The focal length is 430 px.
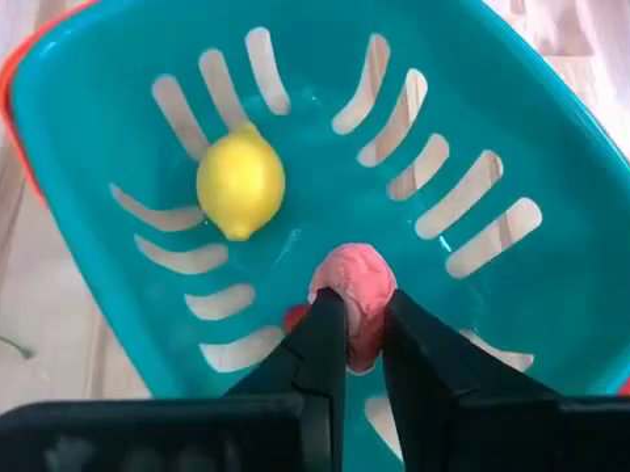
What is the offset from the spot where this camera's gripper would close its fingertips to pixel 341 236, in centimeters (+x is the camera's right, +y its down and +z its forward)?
(-0.1, -1.8, 12.3)

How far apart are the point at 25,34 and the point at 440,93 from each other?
0.870ft

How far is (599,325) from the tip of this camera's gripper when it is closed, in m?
0.087

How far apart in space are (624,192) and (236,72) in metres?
0.188

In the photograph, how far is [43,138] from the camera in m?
0.142

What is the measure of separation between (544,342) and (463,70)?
0.115 m

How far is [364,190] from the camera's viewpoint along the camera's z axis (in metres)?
0.239

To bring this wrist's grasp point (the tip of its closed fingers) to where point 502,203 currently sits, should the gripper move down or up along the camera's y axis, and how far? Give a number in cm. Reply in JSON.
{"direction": "up", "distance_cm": 3.2}

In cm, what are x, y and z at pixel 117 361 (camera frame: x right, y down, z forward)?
(-9.7, 6.2, 21.4)

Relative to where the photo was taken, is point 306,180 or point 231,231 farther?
point 306,180

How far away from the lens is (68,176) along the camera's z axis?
5.53 inches

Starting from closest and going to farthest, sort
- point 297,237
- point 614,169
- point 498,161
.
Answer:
point 614,169 < point 498,161 < point 297,237

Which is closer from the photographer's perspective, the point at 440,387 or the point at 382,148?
the point at 440,387

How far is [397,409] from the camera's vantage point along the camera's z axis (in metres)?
0.088

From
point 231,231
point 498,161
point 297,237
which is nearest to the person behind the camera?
point 498,161

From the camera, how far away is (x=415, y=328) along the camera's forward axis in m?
0.081

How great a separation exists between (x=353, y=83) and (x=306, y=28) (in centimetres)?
3.9

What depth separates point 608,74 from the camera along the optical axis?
0.266 m

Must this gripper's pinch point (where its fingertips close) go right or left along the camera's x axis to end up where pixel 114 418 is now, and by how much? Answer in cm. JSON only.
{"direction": "left", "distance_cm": 3.2}

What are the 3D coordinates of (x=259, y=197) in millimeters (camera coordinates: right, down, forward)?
(-27, -19, 208)

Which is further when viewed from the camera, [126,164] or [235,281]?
[235,281]

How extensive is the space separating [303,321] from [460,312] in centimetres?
15.3

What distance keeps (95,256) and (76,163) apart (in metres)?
0.049

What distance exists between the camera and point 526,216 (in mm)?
181

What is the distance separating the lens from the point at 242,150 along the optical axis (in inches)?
8.07

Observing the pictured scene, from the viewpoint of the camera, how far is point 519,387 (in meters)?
0.059

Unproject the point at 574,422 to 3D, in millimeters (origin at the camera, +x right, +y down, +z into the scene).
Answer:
(22, 16, 36)
